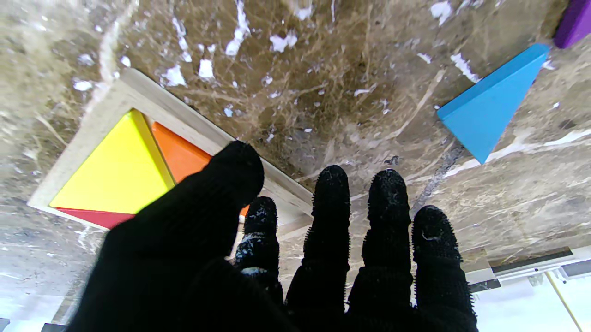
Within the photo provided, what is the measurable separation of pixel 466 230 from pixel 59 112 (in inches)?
12.71

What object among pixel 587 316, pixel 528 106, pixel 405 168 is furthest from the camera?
pixel 587 316

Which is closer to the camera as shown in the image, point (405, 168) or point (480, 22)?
point (480, 22)

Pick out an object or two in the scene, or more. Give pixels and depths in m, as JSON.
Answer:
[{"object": "wooden tray", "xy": [194, 127], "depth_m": 0.128}]

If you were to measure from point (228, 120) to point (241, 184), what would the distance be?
7.0 cm

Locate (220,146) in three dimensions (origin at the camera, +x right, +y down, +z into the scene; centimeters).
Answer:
(-4.3, -1.3, 13.9)

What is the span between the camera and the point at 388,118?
137mm

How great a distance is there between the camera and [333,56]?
0.11m

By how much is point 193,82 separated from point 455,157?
0.522 ft

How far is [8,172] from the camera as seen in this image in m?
0.17

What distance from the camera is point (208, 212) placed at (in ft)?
0.21

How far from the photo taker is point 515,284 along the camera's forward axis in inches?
12.15

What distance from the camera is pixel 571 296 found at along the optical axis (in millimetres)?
270

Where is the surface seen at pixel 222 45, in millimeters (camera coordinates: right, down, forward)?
(-32, -52, 105)

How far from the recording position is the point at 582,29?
0.09 meters

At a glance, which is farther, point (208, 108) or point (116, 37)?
point (208, 108)

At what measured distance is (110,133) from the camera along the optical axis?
0.415 feet

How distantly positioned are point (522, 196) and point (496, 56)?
146mm
